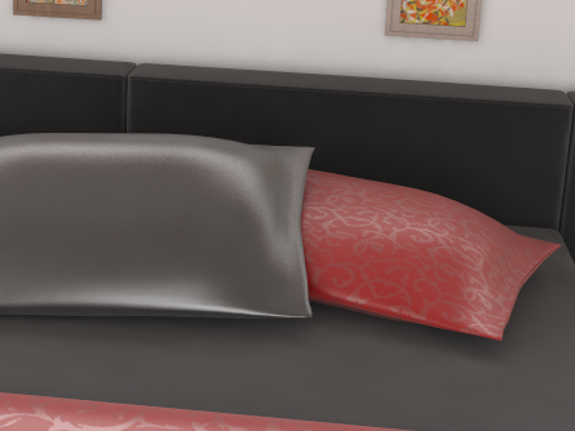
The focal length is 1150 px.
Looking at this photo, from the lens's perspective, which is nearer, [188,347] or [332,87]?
[188,347]

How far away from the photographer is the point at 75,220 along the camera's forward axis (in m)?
1.84

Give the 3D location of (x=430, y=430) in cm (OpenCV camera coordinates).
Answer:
(19, 29, 157)

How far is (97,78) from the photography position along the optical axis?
7.79 ft

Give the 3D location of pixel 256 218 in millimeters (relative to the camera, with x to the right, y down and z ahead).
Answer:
(-51, 5, 1880)

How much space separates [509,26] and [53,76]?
38.6 inches

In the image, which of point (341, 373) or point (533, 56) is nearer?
point (341, 373)

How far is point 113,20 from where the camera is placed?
2519 millimetres

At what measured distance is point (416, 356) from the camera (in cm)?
178

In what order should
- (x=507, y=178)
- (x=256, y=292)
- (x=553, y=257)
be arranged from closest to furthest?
(x=256, y=292) < (x=553, y=257) < (x=507, y=178)

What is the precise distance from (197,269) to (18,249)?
286mm

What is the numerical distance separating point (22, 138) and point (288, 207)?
1.57 ft

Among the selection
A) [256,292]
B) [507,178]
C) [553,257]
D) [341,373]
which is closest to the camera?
[341,373]

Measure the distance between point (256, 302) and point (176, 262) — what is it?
0.14 meters

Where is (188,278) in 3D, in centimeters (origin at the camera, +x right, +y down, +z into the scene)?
(-16, 10, 181)

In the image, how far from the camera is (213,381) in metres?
1.66

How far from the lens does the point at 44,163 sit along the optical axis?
1.91 meters

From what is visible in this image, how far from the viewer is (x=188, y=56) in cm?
253

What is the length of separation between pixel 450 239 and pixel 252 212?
0.34m

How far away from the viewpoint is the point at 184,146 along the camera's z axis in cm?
195

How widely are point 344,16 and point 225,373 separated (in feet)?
3.47

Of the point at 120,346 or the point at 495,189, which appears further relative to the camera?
the point at 495,189

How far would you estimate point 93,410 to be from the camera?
1.47 metres
